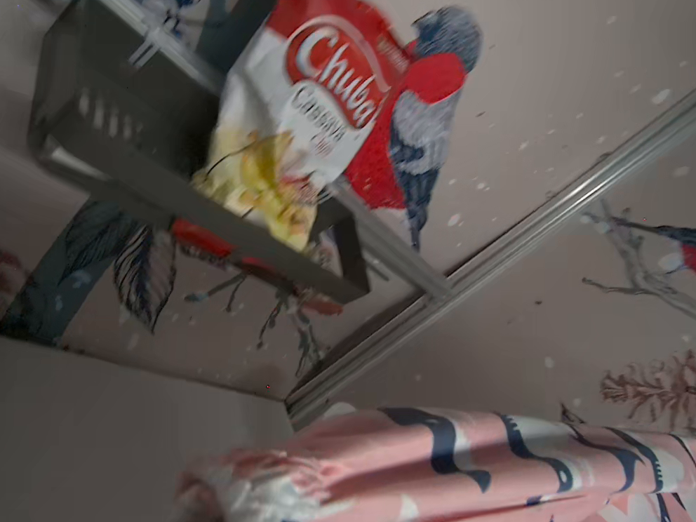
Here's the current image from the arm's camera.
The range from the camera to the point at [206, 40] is 18.3 inches.
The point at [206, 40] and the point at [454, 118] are 14.0 inches apart.
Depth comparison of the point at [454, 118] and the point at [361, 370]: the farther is the point at [361, 370].
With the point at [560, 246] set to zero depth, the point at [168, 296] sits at -7.7 inches.
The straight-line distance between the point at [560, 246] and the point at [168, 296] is 26.3 inches.
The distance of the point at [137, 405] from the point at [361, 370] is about 19.4 inches.
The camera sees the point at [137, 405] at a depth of 26.3 inches.
